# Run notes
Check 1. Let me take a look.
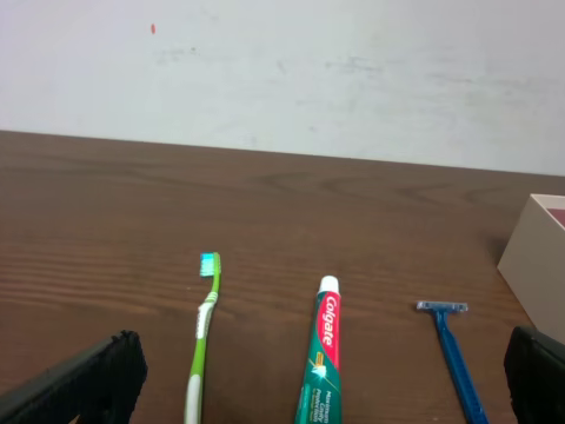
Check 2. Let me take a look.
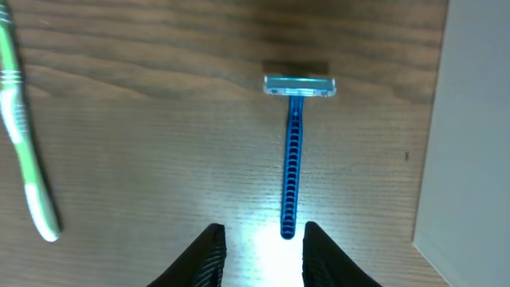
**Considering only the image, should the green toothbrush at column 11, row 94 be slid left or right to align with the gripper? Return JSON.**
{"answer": "right"}

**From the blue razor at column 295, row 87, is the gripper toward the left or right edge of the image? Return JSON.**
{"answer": "left"}

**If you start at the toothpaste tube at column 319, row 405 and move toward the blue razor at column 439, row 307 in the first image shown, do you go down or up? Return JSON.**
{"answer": "up"}

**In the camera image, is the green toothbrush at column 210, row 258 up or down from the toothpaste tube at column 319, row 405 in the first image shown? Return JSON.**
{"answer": "up"}

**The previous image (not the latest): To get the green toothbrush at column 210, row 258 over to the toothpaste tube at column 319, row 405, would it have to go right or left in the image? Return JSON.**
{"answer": "right"}

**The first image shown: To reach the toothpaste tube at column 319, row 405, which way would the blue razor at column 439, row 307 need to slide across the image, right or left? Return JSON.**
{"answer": "left"}

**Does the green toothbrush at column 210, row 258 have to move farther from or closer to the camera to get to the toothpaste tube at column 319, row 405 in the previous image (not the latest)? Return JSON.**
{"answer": "closer"}

